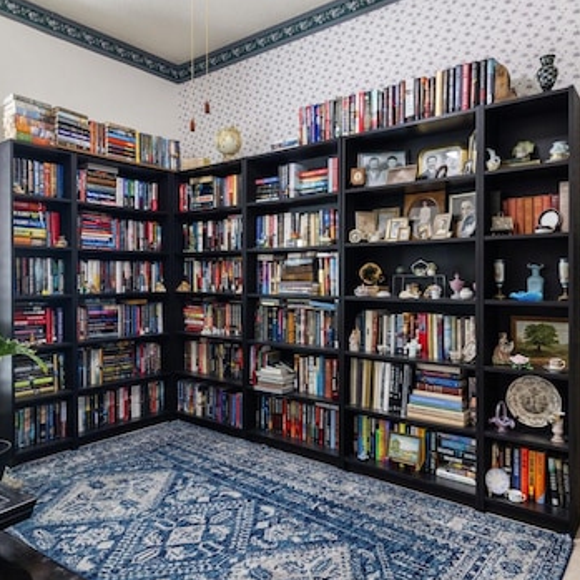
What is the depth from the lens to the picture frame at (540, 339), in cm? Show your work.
Edge pixels: (513, 341), (569, 341)
Physical span parallel to the image plane ≈ 29.2 cm
Span in pixels = 569 - 513 = 56 px
Focal length ≈ 480 px
Depth = focal length · physical span / span in pixels = 480 · 29.2 / 56 = 250.3 cm
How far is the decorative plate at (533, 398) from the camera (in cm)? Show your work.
Edge pixels: (505, 401), (562, 401)
Physical span parallel to the image plane ≈ 29.5 cm
Span in pixels = 562 - 505 = 57 px
Depth = focal length · physical span / span in pixels = 480 · 29.5 / 57 = 248.4 cm
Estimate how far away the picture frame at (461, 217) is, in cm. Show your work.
Edge pixels: (462, 192), (462, 237)
Physical span parallel to the image plane ≈ 25.5 cm
Span in pixels = 237 - 192 = 45 px
Depth = focal length · physical span / span in pixels = 480 · 25.5 / 45 = 272.0 cm
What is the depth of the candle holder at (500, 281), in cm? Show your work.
Edge pixels: (499, 258), (499, 299)
Physical span parallel to the image plane ≈ 21.9 cm
Span in pixels = 299 - 258 = 41 px
Depth = focal length · physical span / span in pixels = 480 · 21.9 / 41 = 256.4 cm
